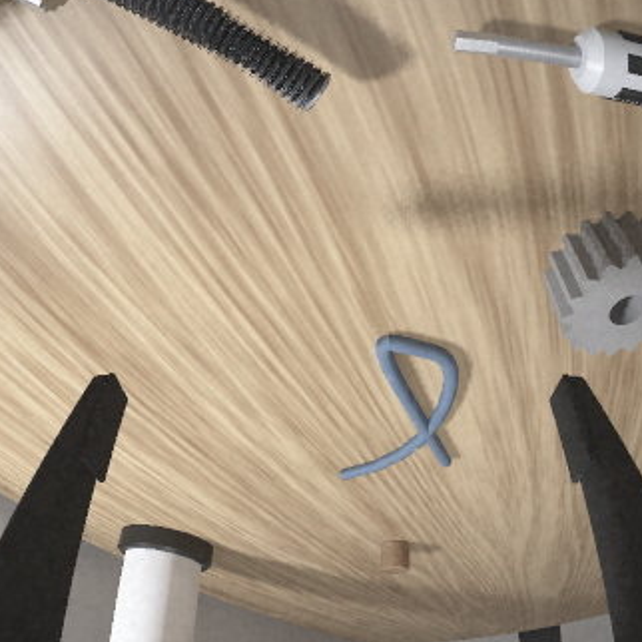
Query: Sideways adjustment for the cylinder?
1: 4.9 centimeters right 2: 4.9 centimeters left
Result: 1: 4.9 centimeters right
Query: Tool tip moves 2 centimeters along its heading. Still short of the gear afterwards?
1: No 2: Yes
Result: 2: Yes
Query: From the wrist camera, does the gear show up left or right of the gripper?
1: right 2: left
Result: 1: right
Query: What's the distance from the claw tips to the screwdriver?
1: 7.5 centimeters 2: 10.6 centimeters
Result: 2: 10.6 centimeters
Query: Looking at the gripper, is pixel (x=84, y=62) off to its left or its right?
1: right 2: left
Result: 2: left
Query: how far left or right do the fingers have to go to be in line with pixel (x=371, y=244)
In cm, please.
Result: 1.1 centimeters right
